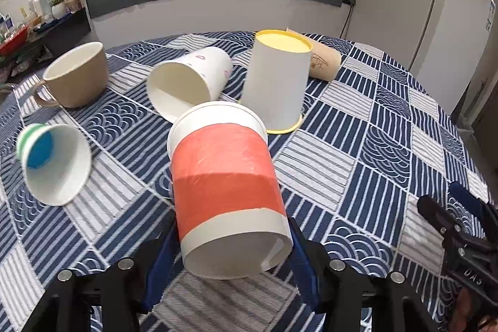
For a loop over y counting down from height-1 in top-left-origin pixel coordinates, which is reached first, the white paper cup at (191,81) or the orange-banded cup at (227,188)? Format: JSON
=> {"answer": "the orange-banded cup"}
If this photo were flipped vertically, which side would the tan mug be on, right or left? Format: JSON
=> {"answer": "left"}
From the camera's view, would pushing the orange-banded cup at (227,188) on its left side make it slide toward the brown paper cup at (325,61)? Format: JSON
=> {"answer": "yes"}
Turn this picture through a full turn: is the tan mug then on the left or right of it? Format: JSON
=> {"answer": "left"}
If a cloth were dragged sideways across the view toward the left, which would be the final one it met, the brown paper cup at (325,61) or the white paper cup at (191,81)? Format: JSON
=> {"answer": "the white paper cup"}
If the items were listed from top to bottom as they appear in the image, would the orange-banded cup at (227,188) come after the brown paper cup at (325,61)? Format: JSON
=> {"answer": "yes"}
